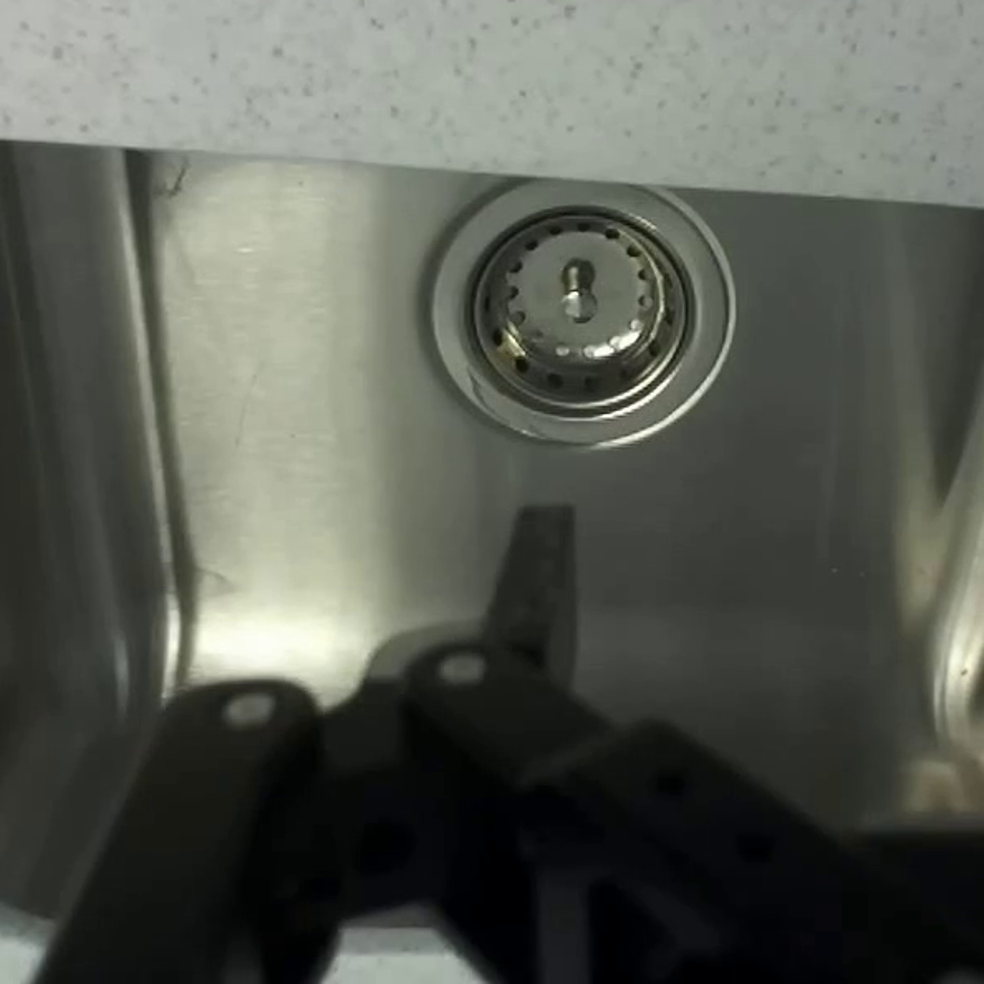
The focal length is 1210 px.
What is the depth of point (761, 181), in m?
0.283
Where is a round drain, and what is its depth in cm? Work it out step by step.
Position in the image: (585, 274)
Edge pixels: (435, 304), (729, 322)
Span in the image = sqrt((729 - 435)^2 + (322 - 304)^2) = 295 px
True span ≈ 11.5 cm
Depth = focal length * true span / span in the image = 1210 * 11.5 / 295 = 47.2 cm
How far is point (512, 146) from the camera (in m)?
0.274
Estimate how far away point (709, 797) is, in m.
0.090
